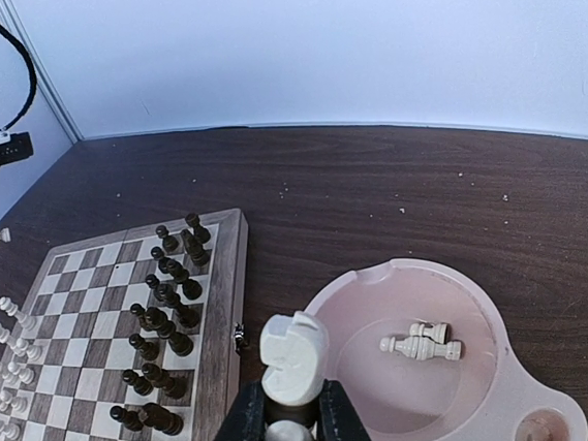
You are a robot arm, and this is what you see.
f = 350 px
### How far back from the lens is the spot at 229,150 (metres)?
0.506 m

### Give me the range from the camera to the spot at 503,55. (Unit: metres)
0.353 m

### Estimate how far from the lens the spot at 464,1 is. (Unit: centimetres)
32.7 cm

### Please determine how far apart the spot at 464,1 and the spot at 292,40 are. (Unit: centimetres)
23.9 cm

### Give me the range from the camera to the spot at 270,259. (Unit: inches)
13.3 in

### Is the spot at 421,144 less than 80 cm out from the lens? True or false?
True

